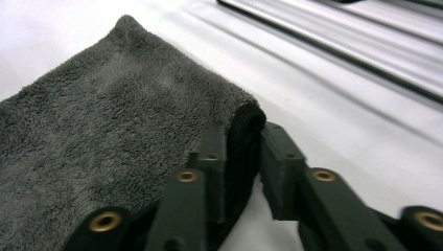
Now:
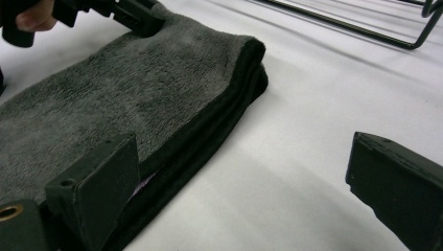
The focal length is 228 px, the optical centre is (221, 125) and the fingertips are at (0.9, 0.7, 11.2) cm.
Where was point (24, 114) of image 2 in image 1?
out of view
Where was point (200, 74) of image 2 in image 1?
[182, 143]
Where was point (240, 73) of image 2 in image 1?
[235, 153]
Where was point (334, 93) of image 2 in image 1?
[366, 173]
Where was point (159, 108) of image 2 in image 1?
[122, 199]
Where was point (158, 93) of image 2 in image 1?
[121, 172]
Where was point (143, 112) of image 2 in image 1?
[99, 203]
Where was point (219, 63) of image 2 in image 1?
[209, 127]
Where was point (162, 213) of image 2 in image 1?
out of view
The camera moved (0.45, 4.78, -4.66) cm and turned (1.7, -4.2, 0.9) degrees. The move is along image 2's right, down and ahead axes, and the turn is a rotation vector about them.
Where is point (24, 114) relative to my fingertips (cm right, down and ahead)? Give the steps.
In image 1: out of view, so can't triangulate
Depth by eye ~ 18.1 cm
Right of the camera ~ -15.8 cm
Down from the camera ~ -0.9 cm
From the fingertips = (right, down, depth) - fingertips = (-15.8, -0.9, 18.1) - (0.9, 0.7, 11.2) = (-16.7, -1.6, 6.9) cm
Would the fingertips close on that exact spot? no
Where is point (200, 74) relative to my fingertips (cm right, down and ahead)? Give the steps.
In image 1: (182, 143)
Lens distortion: small
Without the rotation = (182, 143) rotated by (-1.7, 4.2, -0.9) degrees = (199, 150)
Parallax in y = 150 - 74 = 76 px
Pixels from centre = 150 - 125 = 25 px
Depth = (focal length * move down - pixels from centre * move ahead) / parallax = (228 * 4.78 - 25 * (-4.66)) / 76 = (1089.84 - (-116.5)) / 76 = 1206.34 / 76 = 15.9 cm
Right of the camera = (x - centre x) * depth / focal length = (200 - 221) * 15.9 / 228 = -1.5 cm
Down from the camera = (y - centre y) * depth / focal length = (74 - 125) * 15.9 / 228 = -3.6 cm
From the fingertips = (right, down, depth) - fingertips = (-1.5, -3.6, 15.9) - (0.9, 0.7, 11.2) = (-2.4, -4.3, 4.7) cm
Would the fingertips close on that exact spot? no
